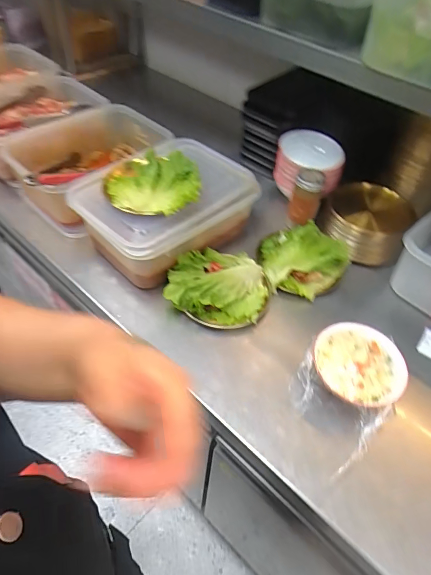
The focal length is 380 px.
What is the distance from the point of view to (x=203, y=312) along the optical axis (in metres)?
0.647

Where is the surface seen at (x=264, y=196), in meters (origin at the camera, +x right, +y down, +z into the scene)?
(0.114, -0.213, 0.892)

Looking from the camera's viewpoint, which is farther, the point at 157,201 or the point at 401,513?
the point at 157,201

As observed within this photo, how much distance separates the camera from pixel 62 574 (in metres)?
0.196

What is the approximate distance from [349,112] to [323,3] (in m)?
0.196

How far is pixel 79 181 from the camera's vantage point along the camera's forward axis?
2.286 feet

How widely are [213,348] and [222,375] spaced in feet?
0.150

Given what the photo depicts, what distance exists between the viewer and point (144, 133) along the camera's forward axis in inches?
34.55

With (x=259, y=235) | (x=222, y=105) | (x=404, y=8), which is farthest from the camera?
(x=222, y=105)

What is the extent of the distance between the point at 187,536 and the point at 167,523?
71 millimetres

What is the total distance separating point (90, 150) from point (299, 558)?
120.4 cm

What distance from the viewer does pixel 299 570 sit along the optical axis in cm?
105.3

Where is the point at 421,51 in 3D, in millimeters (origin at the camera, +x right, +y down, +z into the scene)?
(282, -322, 522)

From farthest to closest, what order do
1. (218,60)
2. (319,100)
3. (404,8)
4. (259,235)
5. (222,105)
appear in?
(222,105)
(218,60)
(259,235)
(319,100)
(404,8)

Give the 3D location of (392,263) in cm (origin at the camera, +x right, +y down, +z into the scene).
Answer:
(33.6, -4.5, 72.5)

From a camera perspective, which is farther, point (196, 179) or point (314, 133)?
point (314, 133)

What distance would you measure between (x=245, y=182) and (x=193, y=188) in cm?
13.7

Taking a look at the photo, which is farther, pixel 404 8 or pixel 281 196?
pixel 281 196

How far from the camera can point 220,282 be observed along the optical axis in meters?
0.649

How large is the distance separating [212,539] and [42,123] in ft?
3.945

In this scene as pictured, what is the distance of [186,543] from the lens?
112.3 centimetres

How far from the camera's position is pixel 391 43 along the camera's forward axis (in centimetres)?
53.2

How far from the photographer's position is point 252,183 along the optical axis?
0.744m
